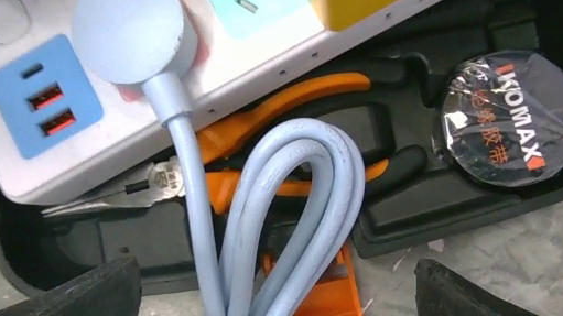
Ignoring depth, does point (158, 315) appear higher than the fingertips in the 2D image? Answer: no
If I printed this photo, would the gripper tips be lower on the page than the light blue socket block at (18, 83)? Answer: yes
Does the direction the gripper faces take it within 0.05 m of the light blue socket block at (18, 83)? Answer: no
